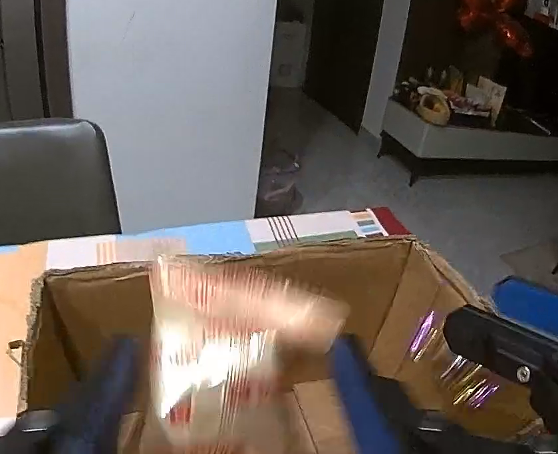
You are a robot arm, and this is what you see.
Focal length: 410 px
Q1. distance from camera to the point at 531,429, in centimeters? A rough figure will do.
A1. Close to 15 cm.

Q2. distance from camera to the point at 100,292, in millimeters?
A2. Approximately 195 mm.

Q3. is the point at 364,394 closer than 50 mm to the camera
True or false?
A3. False

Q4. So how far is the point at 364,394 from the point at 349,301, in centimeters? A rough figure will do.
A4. 17 cm

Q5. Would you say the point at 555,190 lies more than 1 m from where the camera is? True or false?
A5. True

